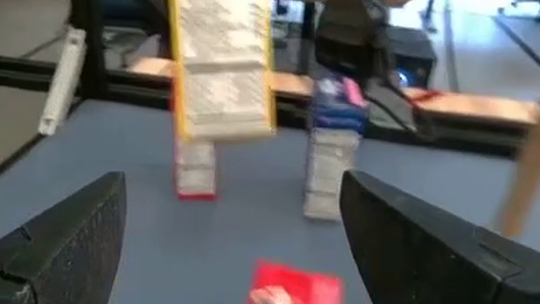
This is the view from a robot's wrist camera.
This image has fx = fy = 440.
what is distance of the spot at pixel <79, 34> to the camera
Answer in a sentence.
Its depth is about 57.5 centimetres.

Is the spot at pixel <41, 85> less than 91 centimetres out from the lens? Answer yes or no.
yes

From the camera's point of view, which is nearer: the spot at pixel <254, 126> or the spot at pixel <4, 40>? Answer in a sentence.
It's the spot at pixel <254, 126>.

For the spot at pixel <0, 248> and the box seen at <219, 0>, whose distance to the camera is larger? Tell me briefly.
Probably the box seen at <219, 0>.

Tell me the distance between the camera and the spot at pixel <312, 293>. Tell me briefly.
About 21.5 centimetres.

